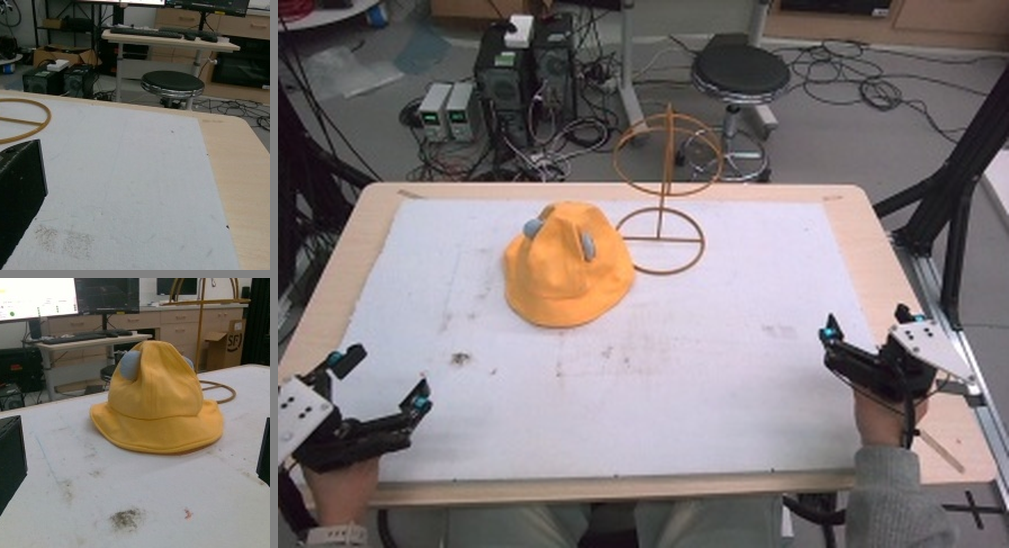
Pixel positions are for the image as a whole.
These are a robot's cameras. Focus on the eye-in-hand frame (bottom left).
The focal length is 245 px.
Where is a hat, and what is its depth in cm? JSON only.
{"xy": [157, 401], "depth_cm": 30.5}
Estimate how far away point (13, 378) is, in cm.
269.5
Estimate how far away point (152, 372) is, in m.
0.32
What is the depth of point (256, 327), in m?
1.35
